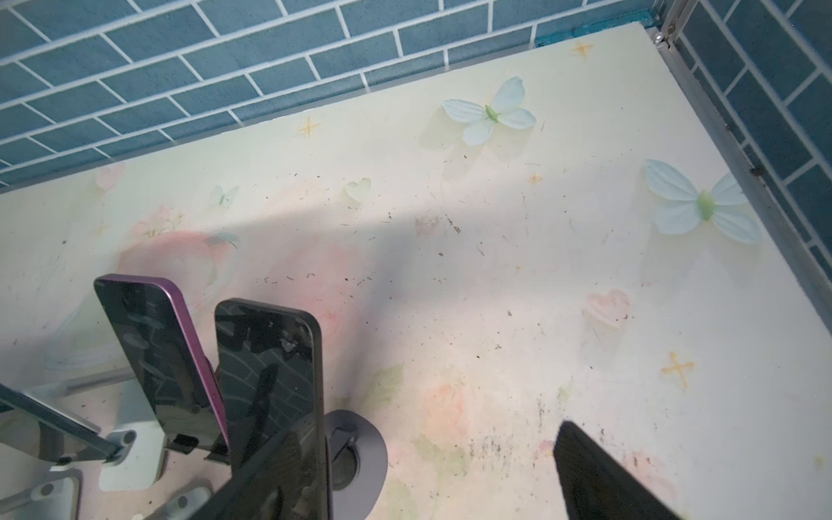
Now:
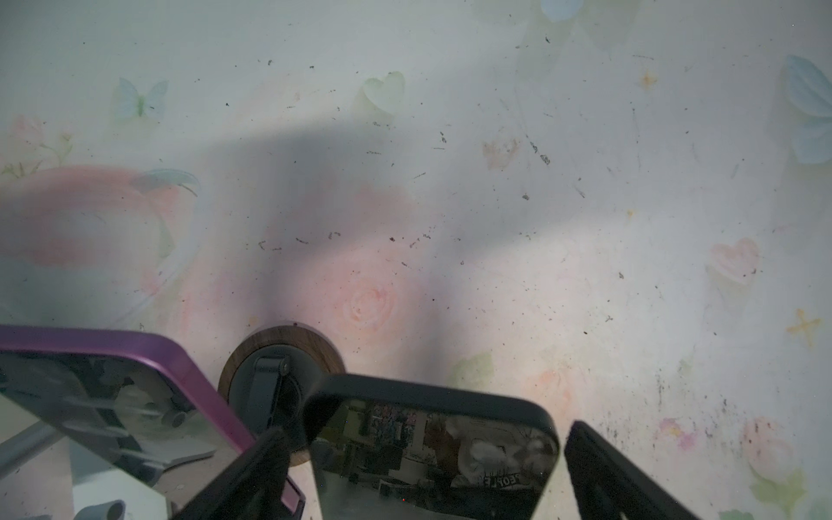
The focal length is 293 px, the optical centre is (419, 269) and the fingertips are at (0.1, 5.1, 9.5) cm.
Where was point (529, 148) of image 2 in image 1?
[446, 222]
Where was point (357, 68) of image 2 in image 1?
[344, 176]
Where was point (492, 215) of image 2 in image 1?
[416, 266]
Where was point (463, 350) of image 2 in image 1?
[383, 362]
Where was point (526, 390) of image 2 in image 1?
[426, 399]
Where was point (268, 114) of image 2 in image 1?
[288, 202]
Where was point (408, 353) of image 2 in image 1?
[343, 361]
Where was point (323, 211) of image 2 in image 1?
[306, 260]
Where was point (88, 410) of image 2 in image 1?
[135, 325]
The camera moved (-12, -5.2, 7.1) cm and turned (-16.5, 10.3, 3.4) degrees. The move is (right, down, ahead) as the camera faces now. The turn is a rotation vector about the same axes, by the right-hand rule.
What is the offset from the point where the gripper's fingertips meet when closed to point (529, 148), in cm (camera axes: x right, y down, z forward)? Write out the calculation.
Match in image 1: (446, 222)
Lens distortion: small
Without the rotation = (446, 222) rotated by (16.5, -10.3, -3.4) degrees = (387, 128)
Shift in x = 387 - 529 = -142 px
Pixels from centre = 387 - 419 = -32 px
Depth = (focal length × move right - pixels from centre × move ahead) / shift = (293 × (-12) - (-32) × 7.1) / (-142) = (-3516 - (-227.2)) / (-142) = -3288.8 / (-142) = 23.2 cm
Right of the camera ≈ 8.7 cm
Down from the camera ≈ -8.9 cm
Offset = (right, down, depth) - fingertips = (8.7, -8.9, 23.2) - (0.1, 5.1, 9.5) = (8.6, -14.0, 13.7) cm
Between the fingers? no
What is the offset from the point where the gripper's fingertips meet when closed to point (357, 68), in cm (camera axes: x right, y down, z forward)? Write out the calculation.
Match in image 1: (344, 176)
Lens distortion: small
Without the rotation = (344, 176) rotated by (16.5, -10.3, -3.4) degrees = (257, 66)
Shift in x = 257 - 357 = -100 px
Pixels from centre = 257 - 419 = -162 px
Depth = (focal length × move right - pixels from centre × move ahead) / shift = (293 × (-12) - (-162) × 7.1) / (-100) = (-3516 - (-1150.2)) / (-100) = -2365.8 / (-100) = 23.7 cm
Right of the camera ≈ -5.1 cm
Down from the camera ≈ -15.2 cm
Offset = (right, down, depth) - fingertips = (-5.1, -15.2, 23.7) - (0.1, 5.1, 9.5) = (-5.2, -20.3, 14.2) cm
Between the fingers? no
